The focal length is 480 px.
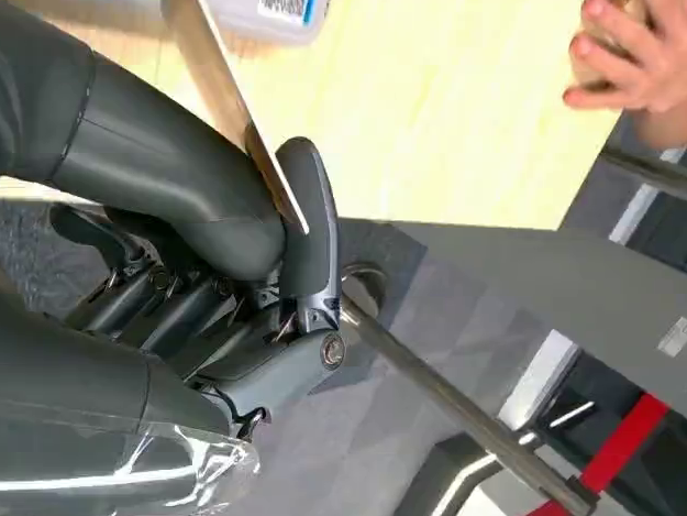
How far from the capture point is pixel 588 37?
1.247ft

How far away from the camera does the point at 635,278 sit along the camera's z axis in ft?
3.00

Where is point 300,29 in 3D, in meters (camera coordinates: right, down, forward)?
(-0.018, -0.094, 0.196)

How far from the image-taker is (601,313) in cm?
93.8

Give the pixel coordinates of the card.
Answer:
[223,98]

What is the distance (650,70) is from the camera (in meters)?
0.41

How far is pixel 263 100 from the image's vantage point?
0.23 m

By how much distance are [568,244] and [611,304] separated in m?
0.14

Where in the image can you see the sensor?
(266, 11)

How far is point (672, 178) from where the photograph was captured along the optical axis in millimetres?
1195

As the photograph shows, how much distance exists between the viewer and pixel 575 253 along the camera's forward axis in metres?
0.99

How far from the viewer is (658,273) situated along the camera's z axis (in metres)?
0.90

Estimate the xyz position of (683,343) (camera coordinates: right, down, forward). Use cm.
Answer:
(57.0, 14.5, 85.1)
